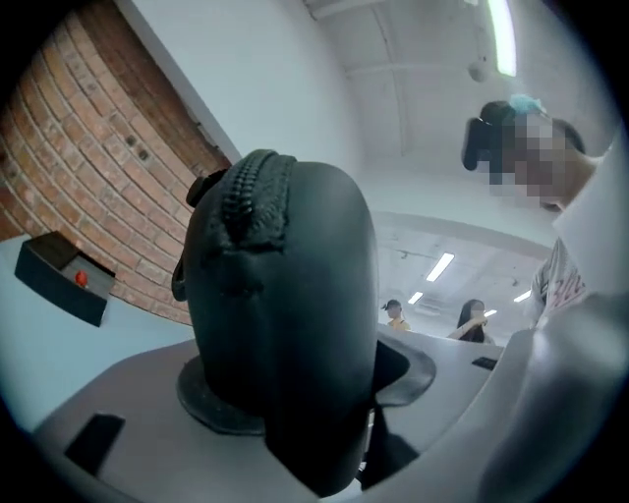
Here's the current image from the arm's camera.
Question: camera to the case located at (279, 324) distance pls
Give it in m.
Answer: 0.051 metres

